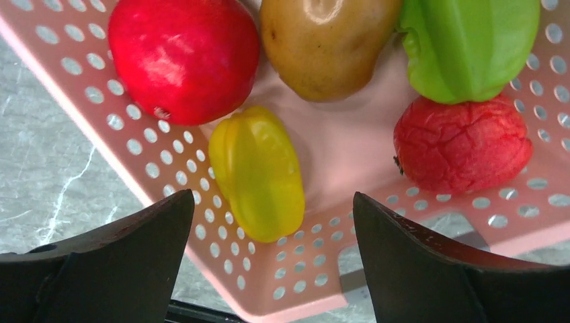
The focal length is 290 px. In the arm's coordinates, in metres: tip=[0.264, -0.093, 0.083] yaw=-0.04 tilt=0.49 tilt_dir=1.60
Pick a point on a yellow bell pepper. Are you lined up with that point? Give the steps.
Yellow bell pepper: pixel (254, 161)
Where the gripper would land: (276, 174)
Gap right in the image: about -0.012 m
Gap up in the image: about 0.010 m
Image right, in the arm's axes = (cos(yaw), sin(yaw)) = (cos(-0.04), sin(-0.04)) = (0.999, -0.040)
Image up, in the arm's axes = (-sin(yaw), cos(yaw)) = (0.040, 0.999)
Move = gap right * image right + gap up * image up = -0.012 * (0.999, -0.040) + 0.010 * (0.040, 0.999) = (-0.012, 0.010) m
New position = tip + move = (0.264, -0.093) + (-0.012, 0.010) = (0.252, -0.083) m
Distance to move = sqrt((-0.012)^2 + 0.010^2) = 0.016 m
Lined up (within 0.02 m)? 0.016 < 0.02, so yes
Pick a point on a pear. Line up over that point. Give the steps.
Pear: pixel (325, 36)
Where the gripper would land: (276, 174)
Gap right in the image: about 0.023 m
Gap up in the image: about 0.076 m
Image right, in the arm's axes = (cos(yaw), sin(yaw)) = (cos(-0.04), sin(-0.04)) = (0.999, -0.040)
Image up, in the arm's axes = (-sin(yaw), cos(yaw)) = (0.040, 0.999)
Move = gap right * image right + gap up * image up = 0.023 * (0.999, -0.040) + 0.076 * (0.040, 0.999) = (0.026, 0.075) m
New position = tip + move = (0.264, -0.093) + (0.026, 0.075) = (0.290, -0.018) m
Distance to move = sqrt(0.026^2 + 0.075^2) = 0.079 m
Lined up already (within 0.02 m)? 0.079 >= 0.02, so no
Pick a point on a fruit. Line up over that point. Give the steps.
Fruit: pixel (185, 42)
Where the gripper would land: (276, 174)
Gap right in the image: about -0.038 m
Gap up in the image: about 0.074 m
Image right, in the arm's axes = (cos(yaw), sin(yaw)) = (cos(-0.04), sin(-0.04)) = (0.999, -0.040)
Image up, in the arm's axes = (-sin(yaw), cos(yaw)) = (0.040, 0.999)
Move = gap right * image right + gap up * image up = -0.038 * (0.999, -0.040) + 0.074 * (0.040, 0.999) = (-0.035, 0.075) m
New position = tip + move = (0.264, -0.093) + (-0.035, 0.075) = (0.229, -0.018) m
Distance to move = sqrt((-0.035)^2 + 0.075^2) = 0.083 m
Lined up already (within 0.02 m)? 0.083 >= 0.02, so no
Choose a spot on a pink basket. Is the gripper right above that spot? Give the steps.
Pink basket: pixel (277, 280)
Where the gripper would land: (276, 174)
Gap right in the image: about 0.002 m
Gap up in the image: about -0.073 m
Image right, in the arm's axes = (cos(yaw), sin(yaw)) = (cos(-0.04), sin(-0.04)) = (0.999, -0.040)
Image up, in the arm's axes = (-sin(yaw), cos(yaw)) = (0.040, 0.999)
Move = gap right * image right + gap up * image up = 0.002 * (0.999, -0.040) + (-0.073) * (0.040, 0.999) = (-0.001, -0.073) m
New position = tip + move = (0.264, -0.093) + (-0.001, -0.073) = (0.263, -0.166) m
Distance to move = sqrt((-0.001)^2 + (-0.073)^2) = 0.073 m
Lined up (within 0.02 m)? 0.073 >= 0.02, so no
